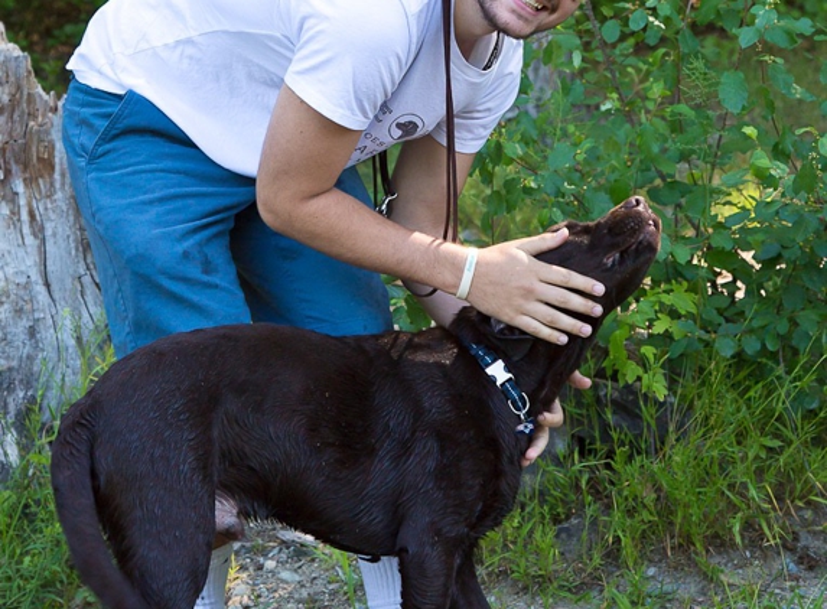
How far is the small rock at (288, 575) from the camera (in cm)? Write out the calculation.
Edges: (277, 573), (300, 580)
Physical span ~ 7.0 cm
Span in the image = sqrt((300 - 277)**2 + (580 - 573)**2) = 24 px
Focal length ~ 1220 px
Distance from the camera = focal length * physical span / span in the image = 1220 * 7.0 / 24 = 355.8 cm
